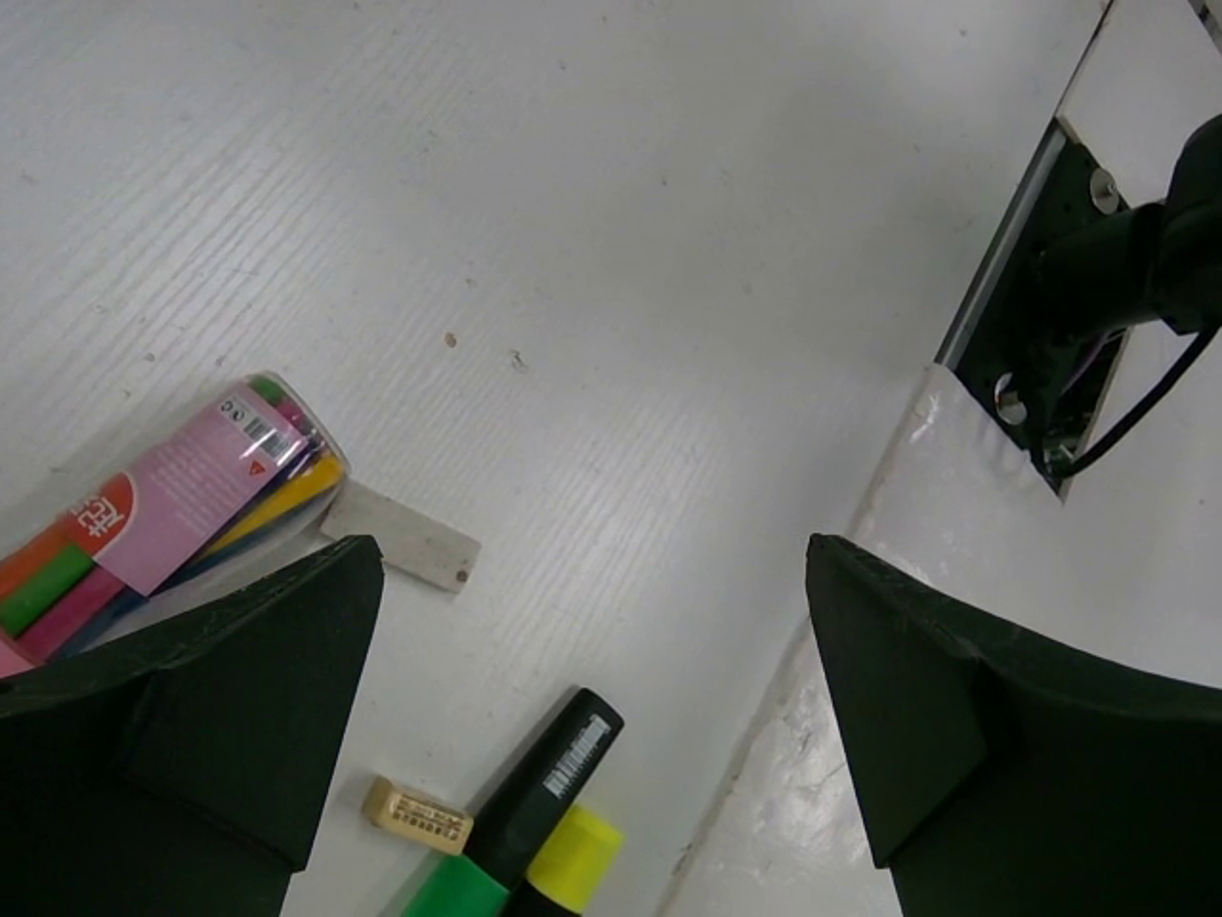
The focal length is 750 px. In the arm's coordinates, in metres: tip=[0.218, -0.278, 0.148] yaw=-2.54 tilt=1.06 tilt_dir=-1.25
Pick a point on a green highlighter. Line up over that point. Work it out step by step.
Green highlighter: pixel (472, 883)
Going straight down, the gripper lands at: (440, 549)
Gap right in the picture: about 0.012 m
Gap up in the picture: about -0.116 m
Picture right, in the arm's axes = (cos(yaw), sin(yaw)) = (cos(-2.54), sin(-2.54)) = (-0.824, -0.566)
Picture up, in the arm's axes = (-sin(yaw), cos(yaw)) = (0.566, -0.824)
Move = gap right * picture right + gap up * picture up = 0.012 * (-0.824, -0.566) + (-0.116) * (0.566, -0.824) = (-0.076, 0.089) m
New position = tip + move = (0.218, -0.278) + (-0.076, 0.089) = (0.142, -0.189) m
Length of the move = sqrt((-0.076)^2 + 0.089^2) = 0.117 m
Already lined up (within 0.02 m)? 0.117 >= 0.02, so no
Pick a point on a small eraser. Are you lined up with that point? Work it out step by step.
Small eraser: pixel (405, 812)
Going straight down, the gripper lands at: (440, 549)
Gap right in the picture: about -0.012 m
Gap up in the picture: about -0.086 m
Picture right, in the arm's axes = (cos(yaw), sin(yaw)) = (cos(-2.54), sin(-2.54)) = (-0.824, -0.566)
Picture up, in the arm's axes = (-sin(yaw), cos(yaw)) = (0.566, -0.824)
Move = gap right * picture right + gap up * picture up = -0.012 * (-0.824, -0.566) + (-0.086) * (0.566, -0.824) = (-0.039, 0.078) m
New position = tip + move = (0.218, -0.278) + (-0.039, 0.078) = (0.179, -0.200) m
Length of the move = sqrt((-0.039)^2 + 0.078^2) = 0.087 m
Lined up (within 0.02 m)? 0.087 >= 0.02, so no
